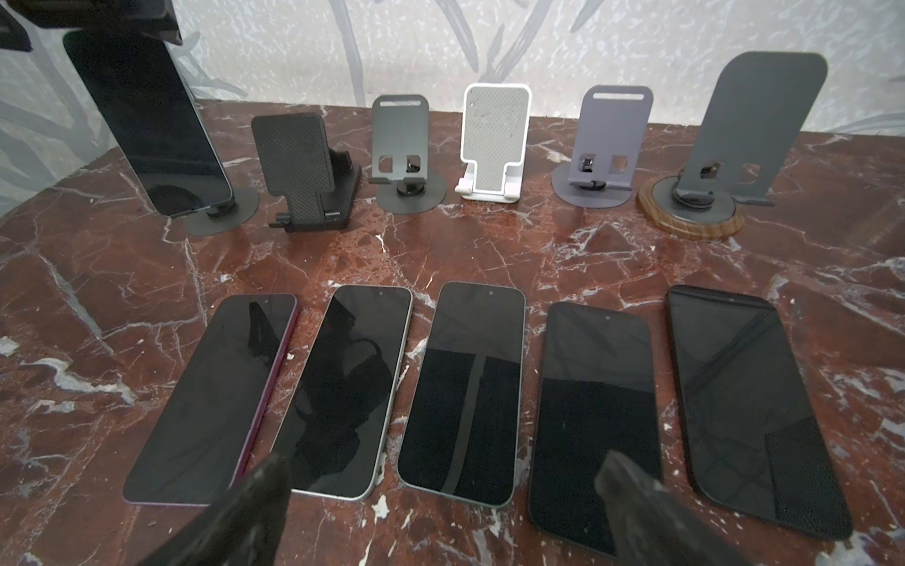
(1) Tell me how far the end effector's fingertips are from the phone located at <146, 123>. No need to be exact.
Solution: roughly 0.38 meters
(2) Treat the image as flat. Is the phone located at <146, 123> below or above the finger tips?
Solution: above
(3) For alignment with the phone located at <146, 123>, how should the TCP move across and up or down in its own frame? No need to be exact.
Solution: 0.26 meters left, then 0.08 meters up
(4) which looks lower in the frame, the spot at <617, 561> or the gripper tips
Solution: the spot at <617, 561>
